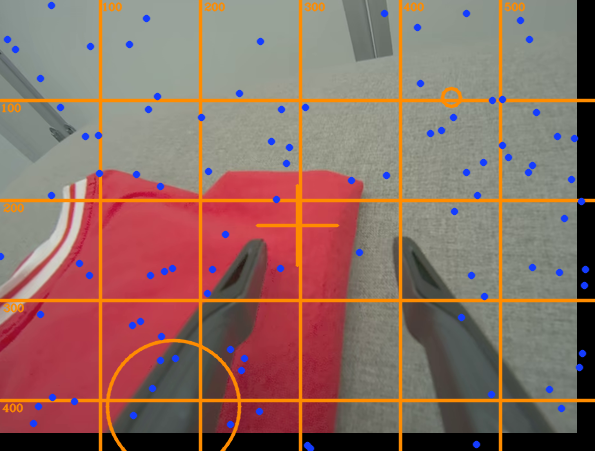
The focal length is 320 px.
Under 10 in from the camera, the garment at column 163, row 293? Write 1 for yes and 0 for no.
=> 1
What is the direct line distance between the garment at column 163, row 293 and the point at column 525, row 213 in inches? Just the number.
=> 6.2
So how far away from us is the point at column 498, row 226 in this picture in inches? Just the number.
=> 5.0
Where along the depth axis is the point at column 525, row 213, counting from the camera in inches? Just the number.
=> 5.0
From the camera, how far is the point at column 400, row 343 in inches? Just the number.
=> 4.5
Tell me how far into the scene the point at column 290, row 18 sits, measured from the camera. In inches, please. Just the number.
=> 23.3
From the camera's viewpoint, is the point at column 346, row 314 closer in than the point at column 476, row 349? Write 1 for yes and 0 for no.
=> 0
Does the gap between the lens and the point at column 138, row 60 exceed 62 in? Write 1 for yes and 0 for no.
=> 0
